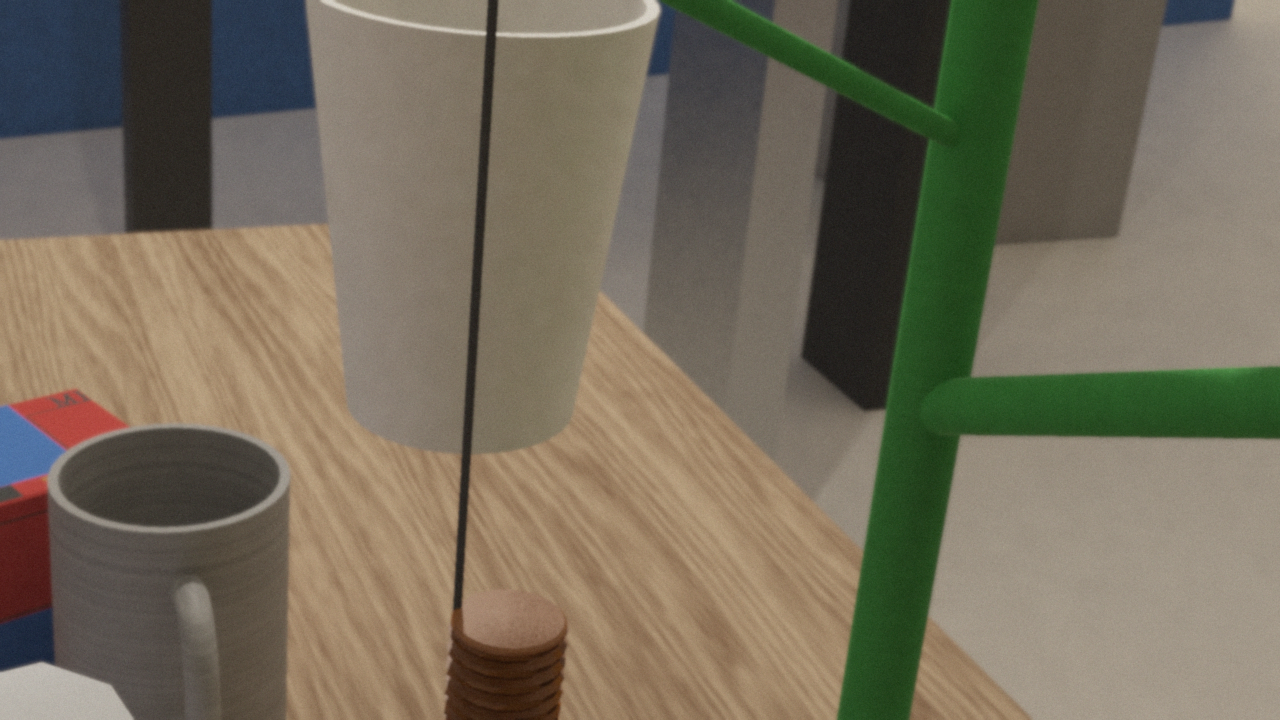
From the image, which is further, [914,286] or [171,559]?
[171,559]

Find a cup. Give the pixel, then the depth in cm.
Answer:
[425, 203], 42.3 cm

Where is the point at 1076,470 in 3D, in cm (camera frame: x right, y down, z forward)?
(57.0, 14.4, 235.6)

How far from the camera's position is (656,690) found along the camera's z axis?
64.9 cm

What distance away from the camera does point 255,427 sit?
812 millimetres

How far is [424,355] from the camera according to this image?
44.4 cm

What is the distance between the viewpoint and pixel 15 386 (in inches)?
32.61

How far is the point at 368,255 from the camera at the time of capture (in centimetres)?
43.8

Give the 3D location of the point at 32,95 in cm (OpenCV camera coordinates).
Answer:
(-108.1, -47.1, 320.8)

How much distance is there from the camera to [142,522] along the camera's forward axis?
0.588 m

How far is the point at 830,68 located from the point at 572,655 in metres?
0.390

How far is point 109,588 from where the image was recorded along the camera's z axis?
52.6cm

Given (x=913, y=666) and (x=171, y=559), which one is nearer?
(x=913, y=666)

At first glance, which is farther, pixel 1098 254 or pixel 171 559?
pixel 1098 254

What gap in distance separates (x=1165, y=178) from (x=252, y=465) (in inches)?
130.73

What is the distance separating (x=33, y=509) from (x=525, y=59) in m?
0.268

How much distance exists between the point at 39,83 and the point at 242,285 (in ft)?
8.012

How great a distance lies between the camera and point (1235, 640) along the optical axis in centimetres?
199.4
